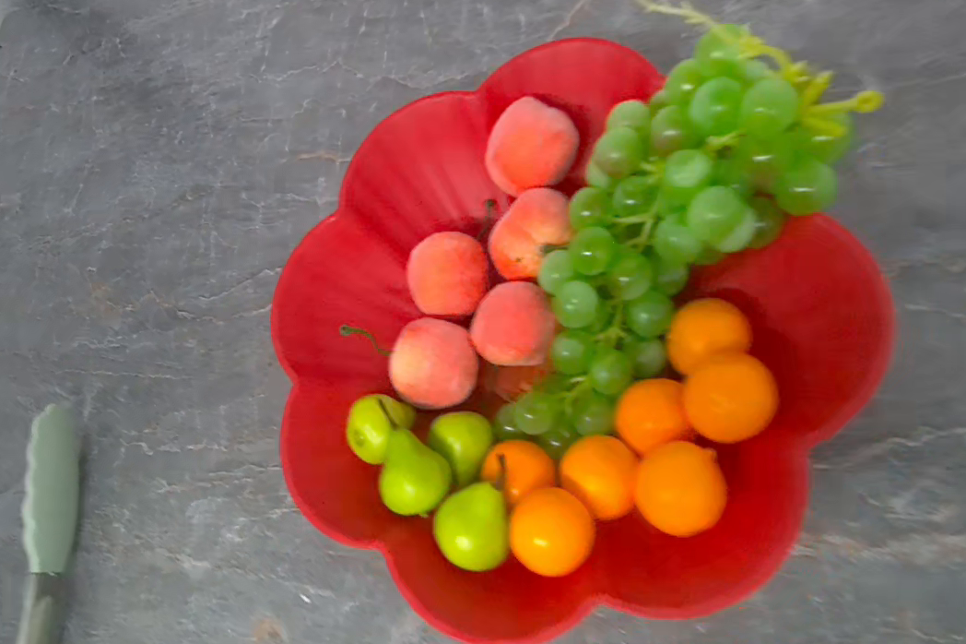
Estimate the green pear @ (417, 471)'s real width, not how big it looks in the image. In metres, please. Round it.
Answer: 0.03
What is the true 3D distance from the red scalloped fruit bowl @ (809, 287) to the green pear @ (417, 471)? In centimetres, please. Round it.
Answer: 17
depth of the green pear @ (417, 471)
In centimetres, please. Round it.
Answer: 26
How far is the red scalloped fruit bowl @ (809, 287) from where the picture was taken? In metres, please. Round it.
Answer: 0.24
